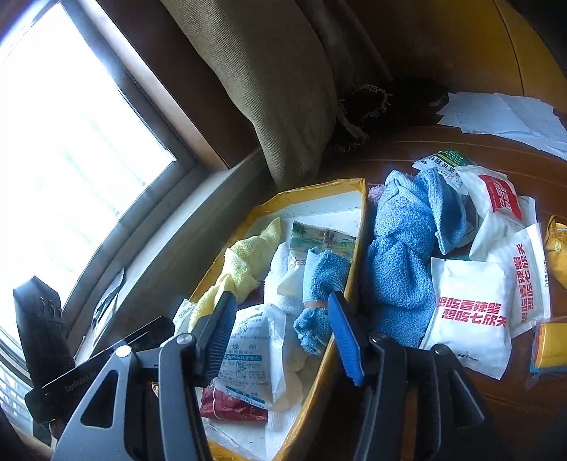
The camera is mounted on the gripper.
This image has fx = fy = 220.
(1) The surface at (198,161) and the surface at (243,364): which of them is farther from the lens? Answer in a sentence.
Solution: The surface at (198,161) is more distant.
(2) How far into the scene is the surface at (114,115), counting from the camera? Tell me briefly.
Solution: 28.4 centimeters or so.
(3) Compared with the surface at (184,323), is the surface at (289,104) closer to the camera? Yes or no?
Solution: No.
